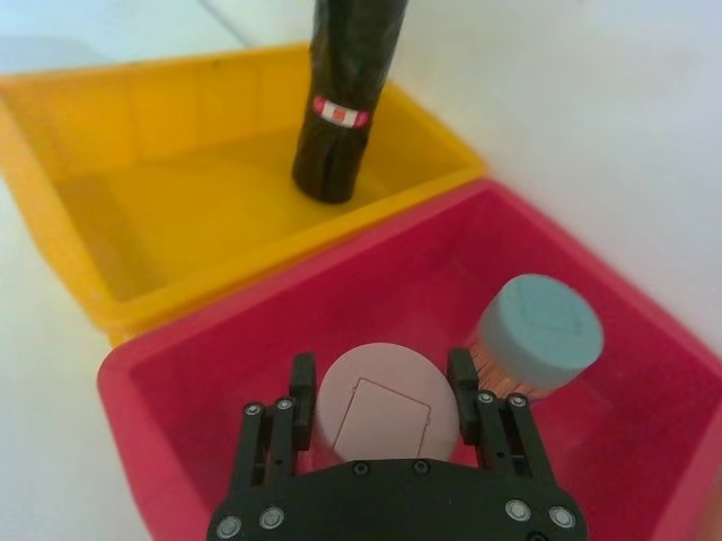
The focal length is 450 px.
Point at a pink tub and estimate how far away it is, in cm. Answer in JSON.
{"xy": [378, 411], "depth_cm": 15.0}
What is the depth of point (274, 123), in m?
0.349
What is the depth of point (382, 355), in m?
0.162
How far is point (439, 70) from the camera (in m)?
0.296
